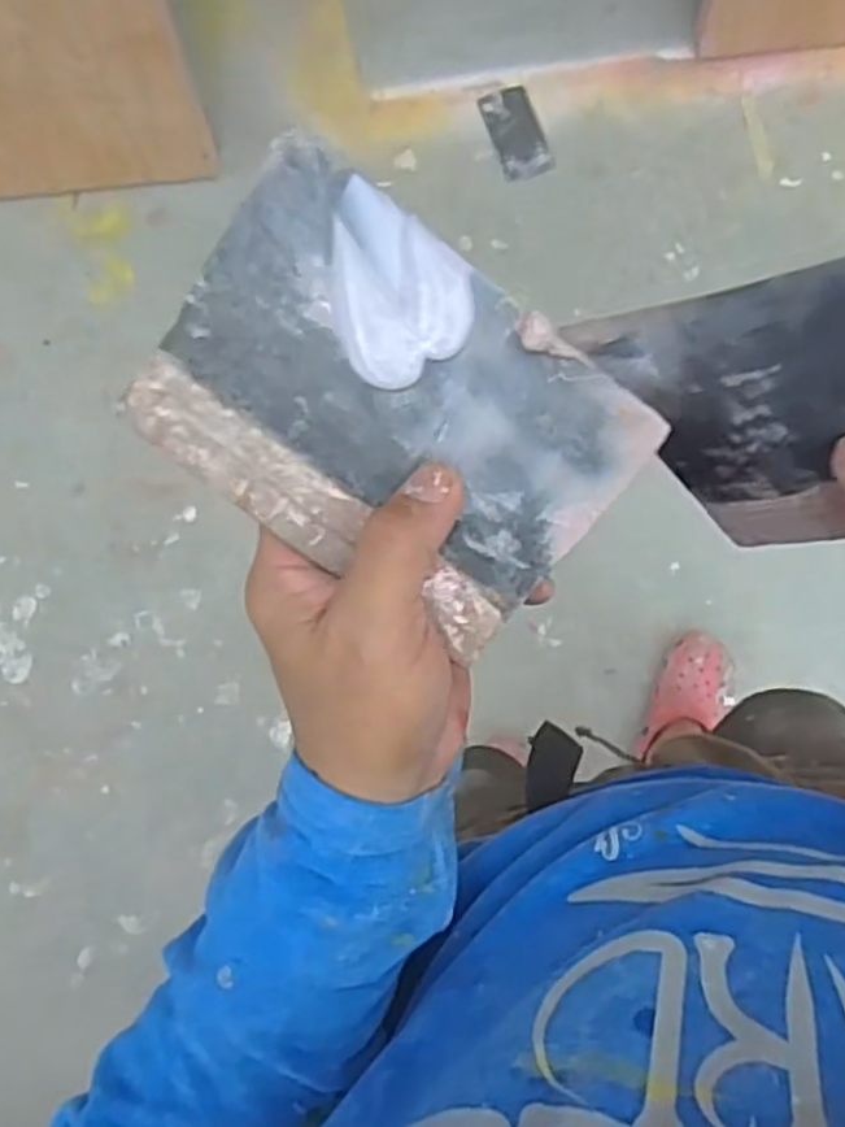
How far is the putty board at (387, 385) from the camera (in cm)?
28.1
